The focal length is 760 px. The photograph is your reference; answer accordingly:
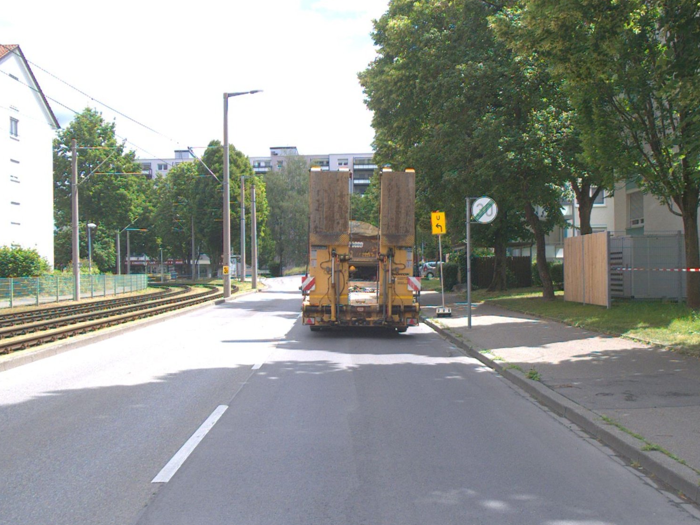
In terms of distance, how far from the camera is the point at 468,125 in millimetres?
24200

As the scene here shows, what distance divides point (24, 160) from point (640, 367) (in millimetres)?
50946

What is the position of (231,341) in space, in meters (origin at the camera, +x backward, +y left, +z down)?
(-15.98, 2.47, 1.57)

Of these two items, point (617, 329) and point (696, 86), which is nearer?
point (696, 86)

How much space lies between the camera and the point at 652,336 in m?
13.5

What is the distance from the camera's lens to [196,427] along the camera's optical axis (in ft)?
24.2

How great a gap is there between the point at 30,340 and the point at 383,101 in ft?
64.6

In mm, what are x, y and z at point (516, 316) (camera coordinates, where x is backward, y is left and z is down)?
(-20793, -4551, 1409)

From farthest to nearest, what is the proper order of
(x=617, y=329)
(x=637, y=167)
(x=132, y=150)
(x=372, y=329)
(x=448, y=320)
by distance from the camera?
(x=132, y=150)
(x=448, y=320)
(x=372, y=329)
(x=637, y=167)
(x=617, y=329)

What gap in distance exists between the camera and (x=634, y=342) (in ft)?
44.2

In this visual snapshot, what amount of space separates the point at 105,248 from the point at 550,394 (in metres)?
71.1

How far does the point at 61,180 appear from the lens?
6625 centimetres

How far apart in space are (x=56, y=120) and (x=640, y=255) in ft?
161

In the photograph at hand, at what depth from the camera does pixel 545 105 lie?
23.7 metres

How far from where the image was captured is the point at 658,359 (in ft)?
36.3

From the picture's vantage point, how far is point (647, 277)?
2020 cm

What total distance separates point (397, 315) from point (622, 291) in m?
8.86

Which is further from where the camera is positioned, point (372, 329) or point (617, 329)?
point (372, 329)

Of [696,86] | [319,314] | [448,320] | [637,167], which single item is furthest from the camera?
[448,320]

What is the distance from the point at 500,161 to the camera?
2286cm

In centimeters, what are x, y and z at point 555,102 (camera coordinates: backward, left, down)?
(-2407, -651, -485)

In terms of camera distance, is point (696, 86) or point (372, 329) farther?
point (372, 329)

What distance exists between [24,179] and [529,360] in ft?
160
